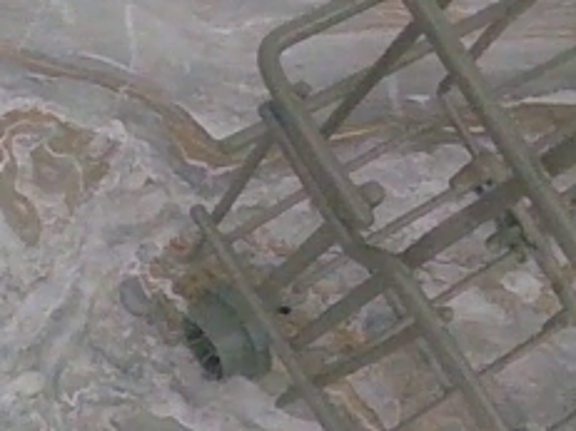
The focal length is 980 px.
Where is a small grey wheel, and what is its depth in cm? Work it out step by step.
Location: (225, 337)
Edge pixels: (201, 298), (249, 377)
Apparent size = √((249 - 201)² + (377 - 298)²) = 92 px
True size ≈ 3.0 cm
Distance = focal length × true size / apparent size = 980 × 3.0 / 92 = 32.0 cm
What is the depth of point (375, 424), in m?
0.365
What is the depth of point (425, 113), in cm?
40.5
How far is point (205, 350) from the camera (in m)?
0.334
